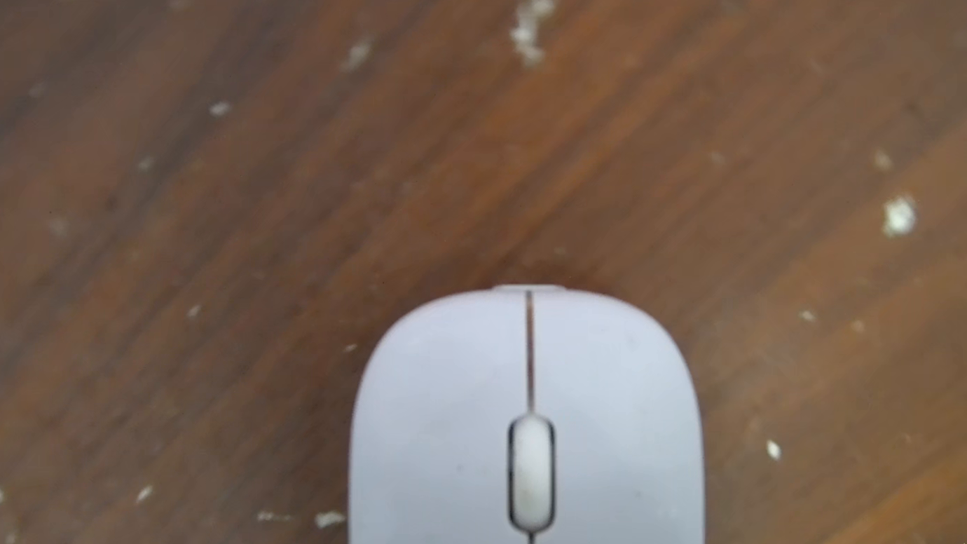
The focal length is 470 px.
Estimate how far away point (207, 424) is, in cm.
8.7
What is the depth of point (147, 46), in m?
0.074
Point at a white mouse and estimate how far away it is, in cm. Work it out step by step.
Pixel: (527, 487)
Edge pixels: (349, 522), (703, 522)
Span in the image = 703 - 349 = 354 px
Physical span ~ 5.5 cm
Depth = focal length * physical span / span in the image = 470 * 5.5 / 354 = 7.3 cm
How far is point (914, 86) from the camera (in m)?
0.080
